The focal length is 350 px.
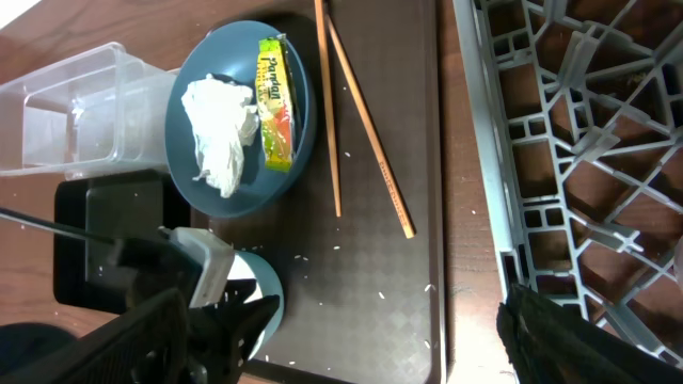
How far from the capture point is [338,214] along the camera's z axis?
33.8cm

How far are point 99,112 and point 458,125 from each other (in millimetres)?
553

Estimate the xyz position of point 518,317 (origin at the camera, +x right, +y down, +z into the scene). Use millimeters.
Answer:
(41, 29, 79)

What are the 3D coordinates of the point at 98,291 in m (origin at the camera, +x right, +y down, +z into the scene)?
(-0.375, 0.159, 0.536)

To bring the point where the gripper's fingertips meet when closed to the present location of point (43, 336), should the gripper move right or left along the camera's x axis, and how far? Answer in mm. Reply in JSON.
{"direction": "left", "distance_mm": 132}

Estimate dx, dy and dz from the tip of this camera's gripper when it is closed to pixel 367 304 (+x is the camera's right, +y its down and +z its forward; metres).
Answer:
(0.028, 0.071, 0.227)

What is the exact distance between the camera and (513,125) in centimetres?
26.1

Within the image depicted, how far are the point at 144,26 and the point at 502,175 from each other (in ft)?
1.80

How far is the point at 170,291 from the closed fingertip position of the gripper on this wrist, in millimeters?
45

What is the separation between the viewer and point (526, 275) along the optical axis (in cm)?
24.5

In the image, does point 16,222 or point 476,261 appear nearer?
point 476,261

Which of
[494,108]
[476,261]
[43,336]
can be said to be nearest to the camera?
[43,336]

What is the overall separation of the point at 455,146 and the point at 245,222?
0.24 m

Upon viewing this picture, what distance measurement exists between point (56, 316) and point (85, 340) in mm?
717

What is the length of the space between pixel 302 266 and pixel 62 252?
43.3cm

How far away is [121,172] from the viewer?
1.543 feet

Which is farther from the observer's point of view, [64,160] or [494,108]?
[64,160]

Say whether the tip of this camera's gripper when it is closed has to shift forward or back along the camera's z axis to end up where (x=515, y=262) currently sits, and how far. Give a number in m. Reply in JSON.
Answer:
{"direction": "forward", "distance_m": 0.100}

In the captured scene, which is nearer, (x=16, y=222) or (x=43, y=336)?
(x=43, y=336)

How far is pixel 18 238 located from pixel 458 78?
0.86 metres

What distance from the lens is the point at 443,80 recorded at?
29.6 cm

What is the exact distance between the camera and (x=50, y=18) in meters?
0.66

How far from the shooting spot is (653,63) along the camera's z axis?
219mm

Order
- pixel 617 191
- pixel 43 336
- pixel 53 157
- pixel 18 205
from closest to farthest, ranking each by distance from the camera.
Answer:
pixel 43 336, pixel 617 191, pixel 53 157, pixel 18 205

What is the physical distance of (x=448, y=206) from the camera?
0.29m

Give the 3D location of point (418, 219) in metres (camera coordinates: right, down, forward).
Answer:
(0.070, 0.025, 0.302)

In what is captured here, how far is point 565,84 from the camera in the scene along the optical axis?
9.17 inches
